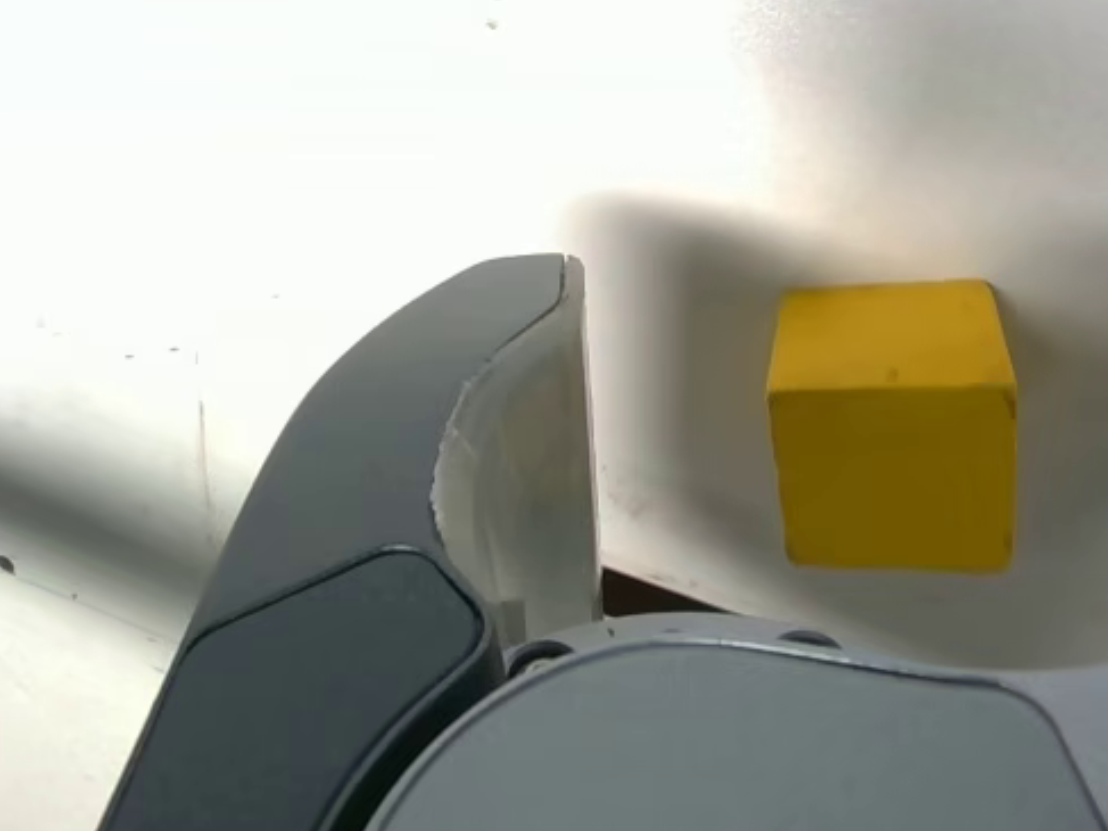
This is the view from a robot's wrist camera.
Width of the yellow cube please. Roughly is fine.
39 millimeters

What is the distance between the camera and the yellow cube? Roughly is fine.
150 millimeters

